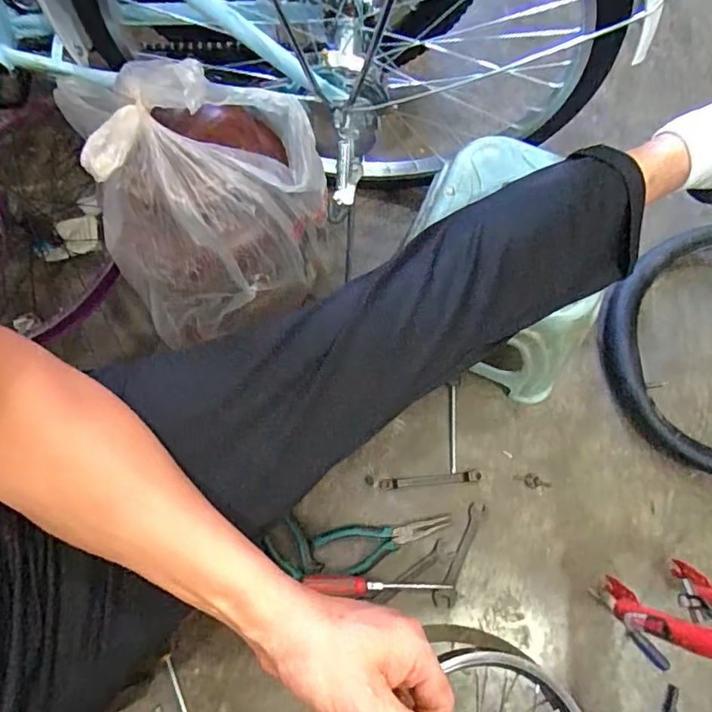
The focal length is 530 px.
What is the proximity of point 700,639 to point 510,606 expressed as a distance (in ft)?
0.790

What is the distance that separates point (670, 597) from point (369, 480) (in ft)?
1.390

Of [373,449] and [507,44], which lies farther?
[373,449]

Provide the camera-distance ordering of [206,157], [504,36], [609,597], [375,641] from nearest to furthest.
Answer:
1. [375,641]
2. [206,157]
3. [504,36]
4. [609,597]

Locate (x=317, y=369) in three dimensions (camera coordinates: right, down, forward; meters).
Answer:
(-0.033, 0.012, 0.450)

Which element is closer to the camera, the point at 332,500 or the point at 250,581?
the point at 250,581

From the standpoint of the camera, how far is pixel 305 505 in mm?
740

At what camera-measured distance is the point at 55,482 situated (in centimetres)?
31.1

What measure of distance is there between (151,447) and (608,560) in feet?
2.130

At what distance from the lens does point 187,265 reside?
21.50 inches

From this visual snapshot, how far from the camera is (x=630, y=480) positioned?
2.520ft

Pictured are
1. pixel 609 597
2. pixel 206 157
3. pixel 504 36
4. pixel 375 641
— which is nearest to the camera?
pixel 375 641

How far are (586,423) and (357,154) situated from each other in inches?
19.78

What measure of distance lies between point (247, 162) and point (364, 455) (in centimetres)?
43.2

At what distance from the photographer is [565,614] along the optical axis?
2.377 ft

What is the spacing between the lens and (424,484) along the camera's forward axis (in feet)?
2.488

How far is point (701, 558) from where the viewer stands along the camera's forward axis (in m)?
0.729

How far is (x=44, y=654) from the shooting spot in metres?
0.344

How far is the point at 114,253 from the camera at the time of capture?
0.573 metres

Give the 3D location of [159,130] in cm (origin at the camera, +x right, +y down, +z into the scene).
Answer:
(-17.6, -20.2, 47.8)

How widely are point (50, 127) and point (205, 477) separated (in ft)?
2.397

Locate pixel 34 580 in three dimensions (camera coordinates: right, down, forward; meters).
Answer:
(-0.209, 0.146, 0.347)

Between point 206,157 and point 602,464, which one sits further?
point 602,464
